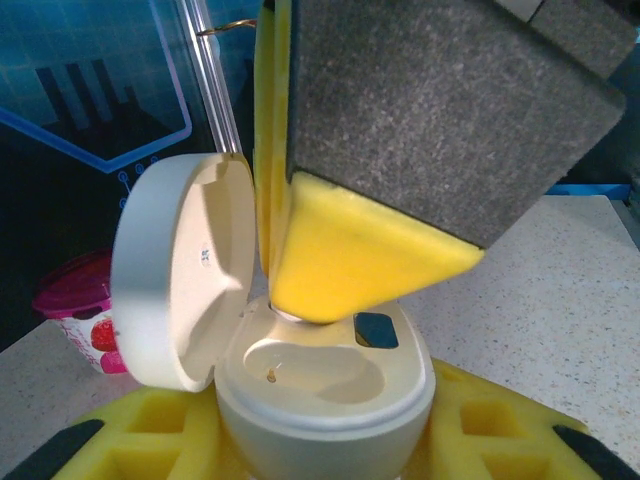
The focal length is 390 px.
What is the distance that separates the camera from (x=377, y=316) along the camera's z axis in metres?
0.09

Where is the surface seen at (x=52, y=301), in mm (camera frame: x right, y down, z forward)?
(-244, 57, 351)

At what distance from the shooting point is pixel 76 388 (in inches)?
15.53

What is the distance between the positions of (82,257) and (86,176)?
225 millimetres

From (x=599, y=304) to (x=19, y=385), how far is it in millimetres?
607

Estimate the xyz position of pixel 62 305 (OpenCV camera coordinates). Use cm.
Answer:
(-23.2, 5.9, 34.7)

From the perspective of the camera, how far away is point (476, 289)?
43.2 cm

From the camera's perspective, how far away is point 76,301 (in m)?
0.35

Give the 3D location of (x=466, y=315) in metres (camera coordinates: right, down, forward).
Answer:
(0.150, 0.078, 0.398)

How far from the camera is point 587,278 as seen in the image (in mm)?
417

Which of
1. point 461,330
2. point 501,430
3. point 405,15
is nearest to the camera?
point 405,15

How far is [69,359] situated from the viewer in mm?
436

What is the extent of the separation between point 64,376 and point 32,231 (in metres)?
0.21

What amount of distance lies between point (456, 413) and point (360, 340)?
21 millimetres

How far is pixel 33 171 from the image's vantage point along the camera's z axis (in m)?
0.50

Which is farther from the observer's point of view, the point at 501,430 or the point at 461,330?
the point at 461,330

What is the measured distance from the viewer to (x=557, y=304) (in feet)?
1.28

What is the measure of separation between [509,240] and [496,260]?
5.5cm

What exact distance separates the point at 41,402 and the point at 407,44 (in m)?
0.48

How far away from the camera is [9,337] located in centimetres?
48.4

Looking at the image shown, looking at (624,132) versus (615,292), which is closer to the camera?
(615,292)

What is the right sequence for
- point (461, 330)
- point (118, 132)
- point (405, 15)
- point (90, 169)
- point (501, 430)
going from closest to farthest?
1. point (405, 15)
2. point (501, 430)
3. point (461, 330)
4. point (90, 169)
5. point (118, 132)

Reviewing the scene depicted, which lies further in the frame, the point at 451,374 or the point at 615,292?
the point at 615,292
